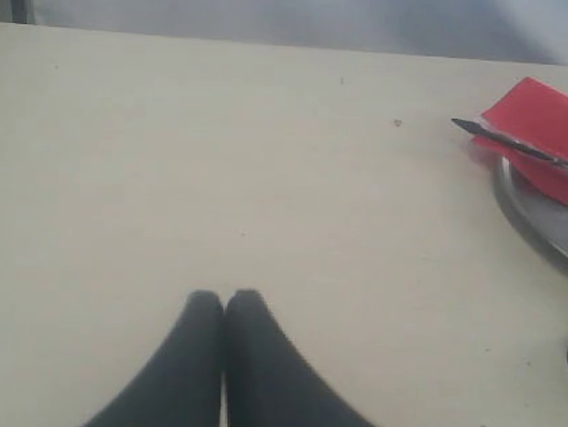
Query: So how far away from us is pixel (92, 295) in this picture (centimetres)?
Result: approximately 36.6 centimetres
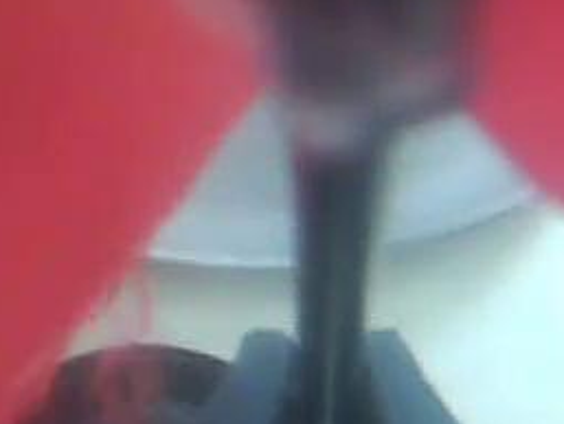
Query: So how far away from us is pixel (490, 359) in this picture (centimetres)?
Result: approximately 24.2 centimetres
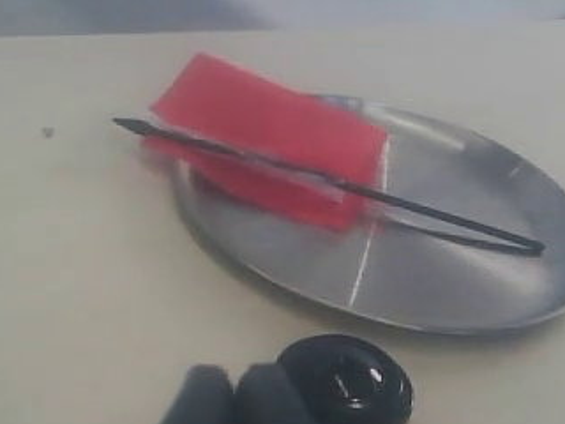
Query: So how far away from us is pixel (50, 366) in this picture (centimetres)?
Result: approximately 38.7 centimetres
